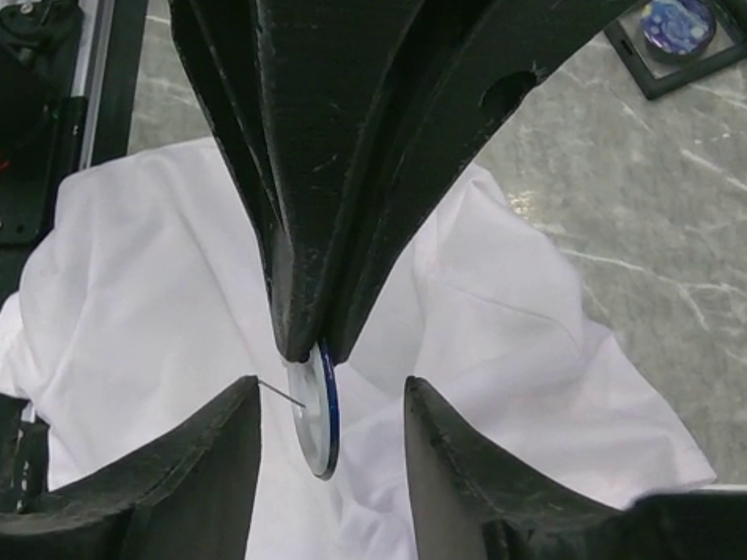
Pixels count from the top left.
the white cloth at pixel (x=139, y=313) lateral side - Left.
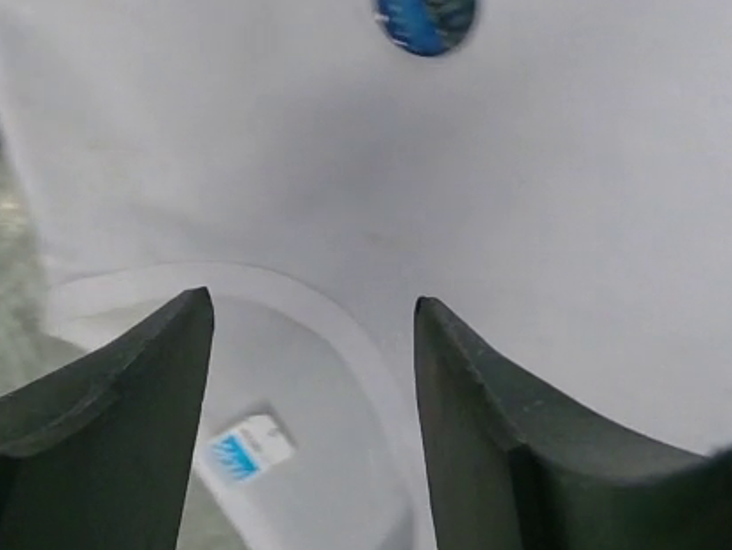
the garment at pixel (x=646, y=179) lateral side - Right.
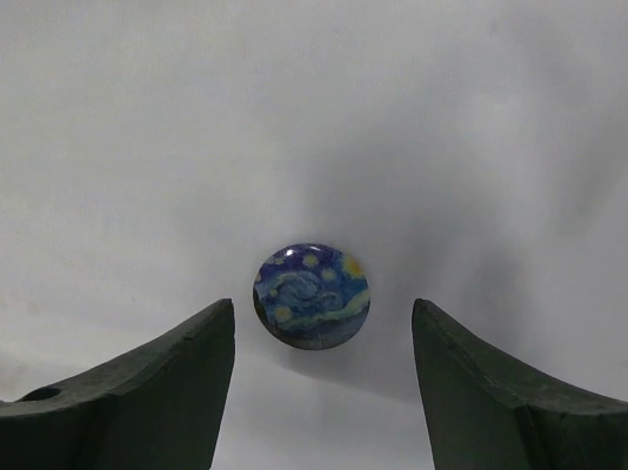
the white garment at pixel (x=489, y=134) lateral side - Right.
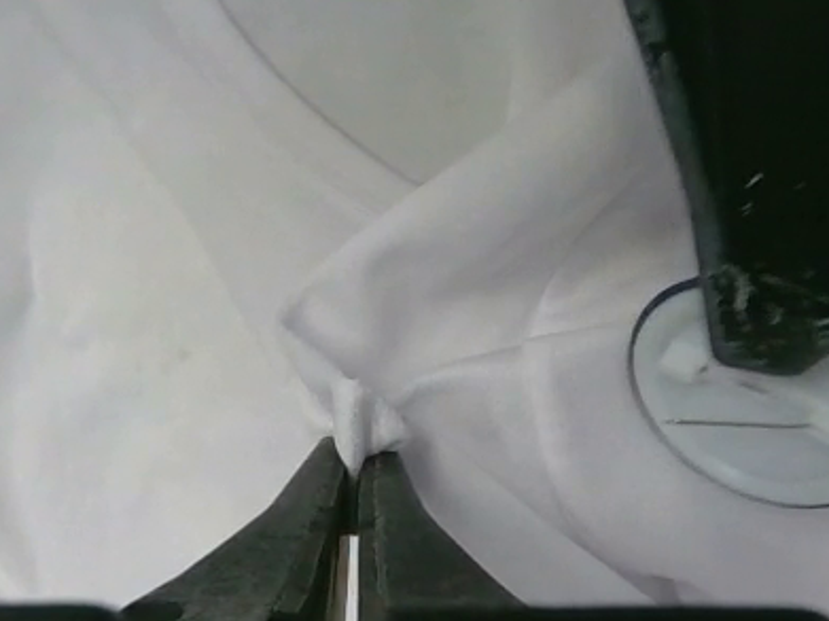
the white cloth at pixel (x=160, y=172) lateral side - Left.
